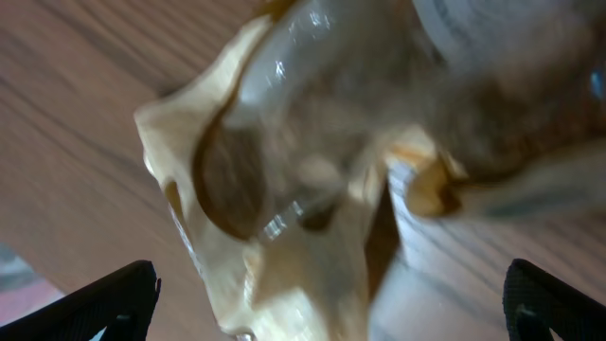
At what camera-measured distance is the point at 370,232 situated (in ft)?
0.46

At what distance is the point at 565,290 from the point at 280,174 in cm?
8.0

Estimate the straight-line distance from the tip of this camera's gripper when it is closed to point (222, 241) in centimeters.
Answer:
2.8

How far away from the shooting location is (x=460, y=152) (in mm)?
105

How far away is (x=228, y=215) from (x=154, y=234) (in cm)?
12.8

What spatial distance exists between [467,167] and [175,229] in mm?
165

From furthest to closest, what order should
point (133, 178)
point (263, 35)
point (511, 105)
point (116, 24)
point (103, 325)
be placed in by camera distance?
point (133, 178) → point (116, 24) → point (263, 35) → point (511, 105) → point (103, 325)

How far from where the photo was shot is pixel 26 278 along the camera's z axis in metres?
0.46

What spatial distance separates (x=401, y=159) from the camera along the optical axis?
11.8 centimetres

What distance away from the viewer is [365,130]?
103 mm

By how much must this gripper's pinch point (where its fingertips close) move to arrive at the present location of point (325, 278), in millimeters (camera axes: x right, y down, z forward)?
(7, -1, -2)

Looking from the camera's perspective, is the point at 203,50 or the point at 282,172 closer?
the point at 282,172

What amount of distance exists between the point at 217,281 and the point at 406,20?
10.3cm

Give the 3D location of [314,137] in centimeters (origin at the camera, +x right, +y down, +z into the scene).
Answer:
(0.3, -1.1, 10.3)

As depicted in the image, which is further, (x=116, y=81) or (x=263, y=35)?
(x=116, y=81)

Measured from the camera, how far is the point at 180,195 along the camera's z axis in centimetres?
11.0

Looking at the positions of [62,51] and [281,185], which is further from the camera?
[62,51]

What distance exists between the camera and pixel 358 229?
11.1 cm

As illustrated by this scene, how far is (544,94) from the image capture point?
0.312 ft

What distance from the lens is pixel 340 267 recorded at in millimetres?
100

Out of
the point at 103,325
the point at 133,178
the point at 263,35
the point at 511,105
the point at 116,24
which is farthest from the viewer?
the point at 133,178

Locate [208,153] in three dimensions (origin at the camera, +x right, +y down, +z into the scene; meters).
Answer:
(-0.036, -0.006, 0.116)

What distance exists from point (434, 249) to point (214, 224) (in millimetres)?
92

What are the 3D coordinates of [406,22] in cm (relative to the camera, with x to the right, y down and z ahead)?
(3.3, -4.8, 9.9)

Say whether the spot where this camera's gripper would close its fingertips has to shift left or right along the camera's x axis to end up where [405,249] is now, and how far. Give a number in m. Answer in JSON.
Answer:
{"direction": "right", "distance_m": 0.045}

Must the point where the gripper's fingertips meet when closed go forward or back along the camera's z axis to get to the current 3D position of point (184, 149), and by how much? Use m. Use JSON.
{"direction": "forward", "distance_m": 0.024}

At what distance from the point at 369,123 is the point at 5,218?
1.131ft
